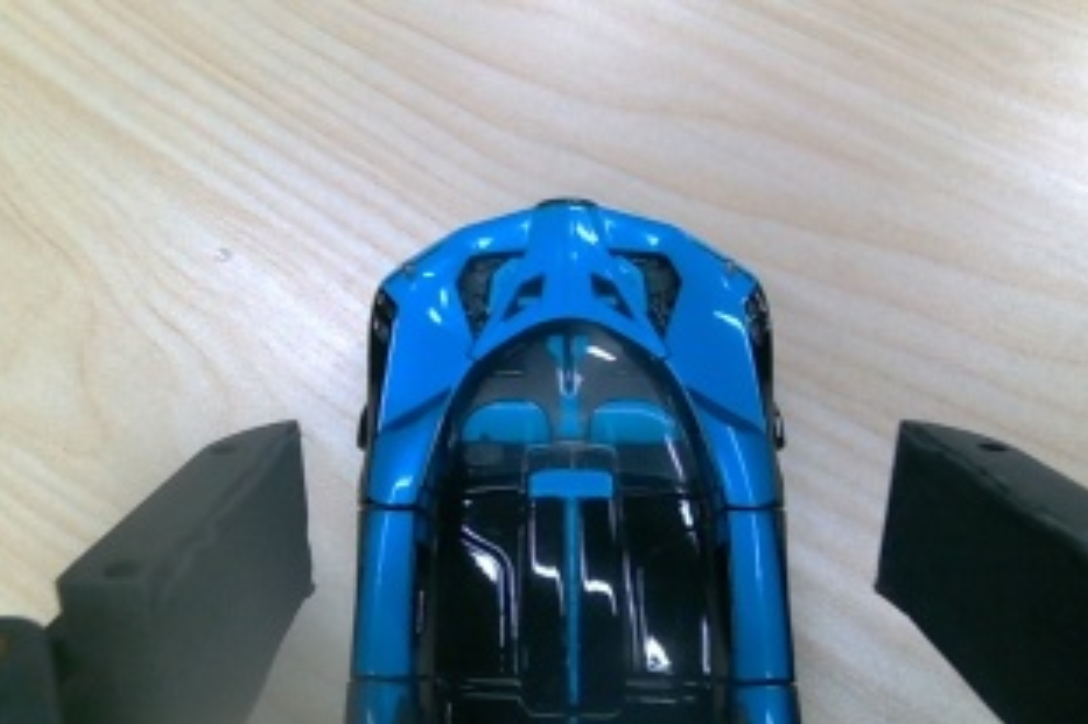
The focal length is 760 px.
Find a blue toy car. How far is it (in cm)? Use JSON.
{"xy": [571, 690], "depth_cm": 8.4}
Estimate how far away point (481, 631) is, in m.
0.09
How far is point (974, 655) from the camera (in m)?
0.08
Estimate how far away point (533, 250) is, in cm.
9.8
